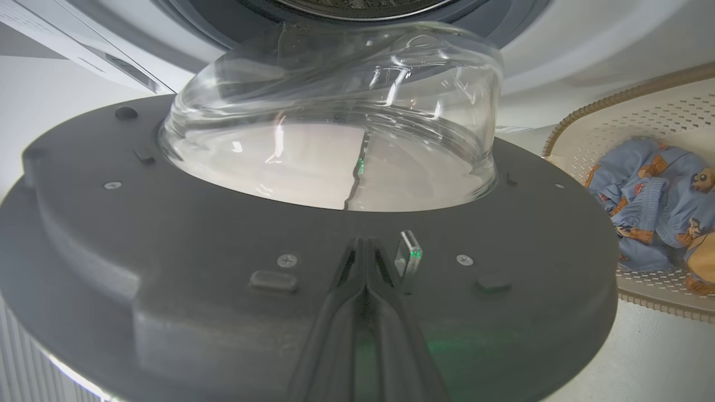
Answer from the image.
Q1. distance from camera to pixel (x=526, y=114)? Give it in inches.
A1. 18.2

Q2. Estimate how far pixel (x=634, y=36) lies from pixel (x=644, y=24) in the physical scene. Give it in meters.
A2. 0.018

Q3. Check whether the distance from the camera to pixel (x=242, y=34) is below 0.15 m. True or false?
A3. false

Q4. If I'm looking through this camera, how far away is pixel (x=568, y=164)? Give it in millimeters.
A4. 403

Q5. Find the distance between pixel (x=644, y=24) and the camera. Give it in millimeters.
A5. 195

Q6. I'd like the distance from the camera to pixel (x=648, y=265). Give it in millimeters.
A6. 318

